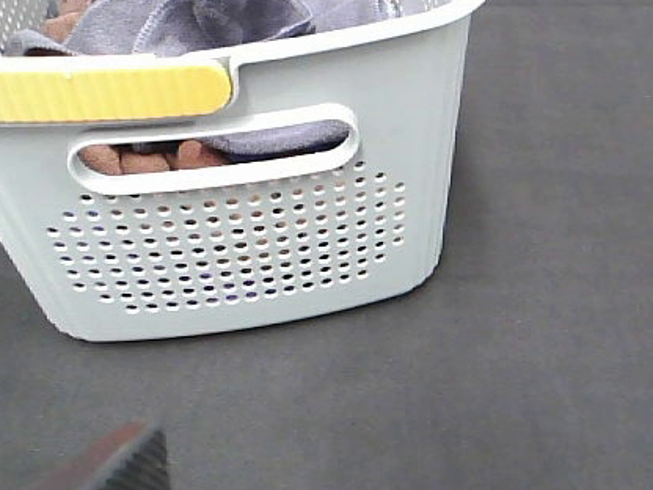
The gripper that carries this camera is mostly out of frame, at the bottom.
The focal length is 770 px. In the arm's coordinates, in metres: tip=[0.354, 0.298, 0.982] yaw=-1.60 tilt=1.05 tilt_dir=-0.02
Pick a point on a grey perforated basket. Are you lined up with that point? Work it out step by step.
Grey perforated basket: at (247, 242)
Where the gripper would land, going straight down: below the picture
Offset right in the picture ≈ -0.081 m
Offset up in the picture ≈ 0.202 m
Picture right, in the arm's axes = (cos(yaw), sin(yaw)) = (cos(-1.60), sin(-1.60)) = (-0.029, -1.000)
Picture up, in the arm's axes = (-sin(yaw), cos(yaw)) = (1.000, -0.029)
Move = offset right * picture right + offset up * picture up = -0.081 * (-0.029, -1.000) + 0.202 * (1.000, -0.029) = (0.204, 0.075) m
Target = tip + move = (0.354, 0.298) + (0.204, 0.075) = (0.558, 0.373) m
Distance to move = sqrt(0.204^2 + 0.075^2) = 0.217 m
Lined up (within 0.02 m)? 0.217 >= 0.02, so no
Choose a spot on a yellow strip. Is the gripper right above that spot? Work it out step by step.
Yellow strip: at (74, 85)
Where the gripper would land, going straight down: below the picture
Offset right in the picture ≈ -0.125 m
Offset up in the picture ≈ 0.184 m
Picture right, in the arm's axes = (cos(yaw), sin(yaw)) = (cos(-1.60), sin(-1.60)) = (-0.029, -1.000)
Picture up, in the arm's axes = (-sin(yaw), cos(yaw)) = (1.000, -0.029)
Move = offset right * picture right + offset up * picture up = -0.125 * (-0.029, -1.000) + 0.184 * (1.000, -0.029) = (0.188, 0.120) m
Target = tip + move = (0.354, 0.298) + (0.188, 0.120) = (0.542, 0.418) m
Distance to move = sqrt(0.188^2 + 0.120^2) = 0.223 m
Lined up (within 0.02 m)? 0.223 >= 0.02, so no
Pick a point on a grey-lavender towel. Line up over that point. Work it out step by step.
Grey-lavender towel: at (215, 8)
Where the gripper would land, going straight down: below the picture
Offset right in the picture ≈ -0.122 m
Offset up in the picture ≈ 0.380 m
Picture right, in the arm's axes = (cos(yaw), sin(yaw)) = (cos(-1.60), sin(-1.60)) = (-0.029, -1.000)
Picture up, in the arm's axes = (-sin(yaw), cos(yaw)) = (1.000, -0.029)
Move = offset right * picture right + offset up * picture up = -0.122 * (-0.029, -1.000) + 0.380 * (1.000, -0.029) = (0.384, 0.111) m
Target = tip + move = (0.354, 0.298) + (0.384, 0.111) = (0.738, 0.409) m
Distance to move = sqrt(0.384^2 + 0.111^2) = 0.400 m
Lined up before moving (within 0.02 m)? 0.400 >= 0.02, so no
